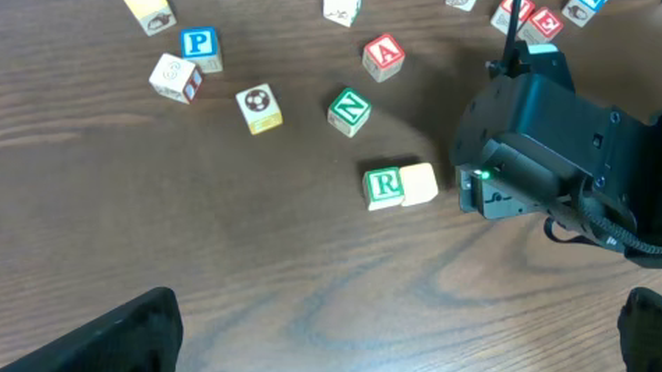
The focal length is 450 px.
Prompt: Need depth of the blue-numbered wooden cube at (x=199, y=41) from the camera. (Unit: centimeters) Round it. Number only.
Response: 40

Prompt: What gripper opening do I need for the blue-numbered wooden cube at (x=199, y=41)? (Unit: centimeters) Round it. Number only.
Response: 3

